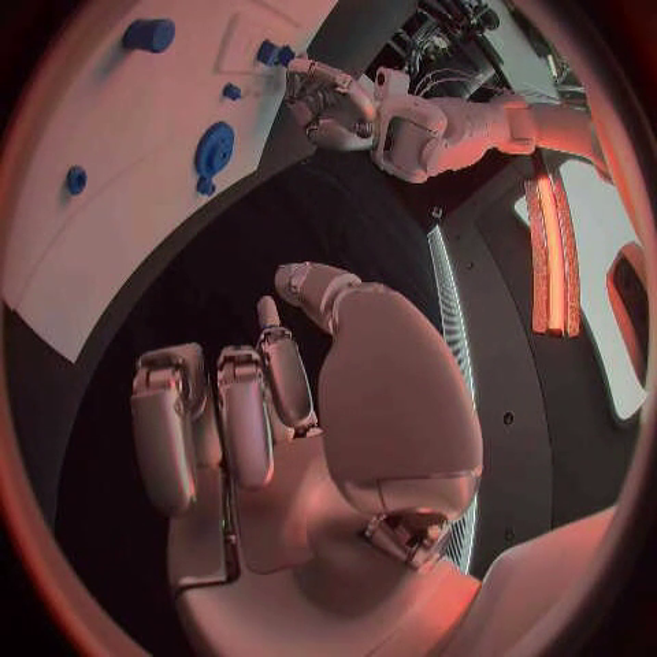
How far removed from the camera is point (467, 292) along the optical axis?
1.497m

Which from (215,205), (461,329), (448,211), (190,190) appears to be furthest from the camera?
(448,211)

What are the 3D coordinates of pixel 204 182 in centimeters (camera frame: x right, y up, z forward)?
(-15.6, 15.4, 18.4)

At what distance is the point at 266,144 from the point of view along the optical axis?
0.294 metres

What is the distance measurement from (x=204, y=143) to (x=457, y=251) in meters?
2.465

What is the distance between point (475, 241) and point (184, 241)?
8.121ft

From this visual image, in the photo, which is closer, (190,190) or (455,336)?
(190,190)

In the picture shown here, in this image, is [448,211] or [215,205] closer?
[215,205]

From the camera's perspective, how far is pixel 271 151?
1.104 ft

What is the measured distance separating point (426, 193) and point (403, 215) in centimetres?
72.8

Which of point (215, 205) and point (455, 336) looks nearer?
point (215, 205)

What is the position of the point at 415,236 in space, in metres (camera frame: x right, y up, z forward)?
(1.140, 0.927, 2.029)

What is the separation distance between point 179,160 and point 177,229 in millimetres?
108

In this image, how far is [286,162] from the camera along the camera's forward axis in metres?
0.465

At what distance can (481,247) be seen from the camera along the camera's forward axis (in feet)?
4.930

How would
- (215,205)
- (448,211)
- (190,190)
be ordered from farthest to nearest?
(448,211) > (215,205) > (190,190)

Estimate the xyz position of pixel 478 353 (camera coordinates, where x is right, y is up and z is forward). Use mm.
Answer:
(1255, -161, 1187)

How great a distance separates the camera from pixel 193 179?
17.2cm

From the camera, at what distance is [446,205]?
214.6cm

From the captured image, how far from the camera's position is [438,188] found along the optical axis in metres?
2.070

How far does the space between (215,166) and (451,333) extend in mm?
1881

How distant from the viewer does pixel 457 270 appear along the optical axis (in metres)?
1.702

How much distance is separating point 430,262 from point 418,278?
0.699m
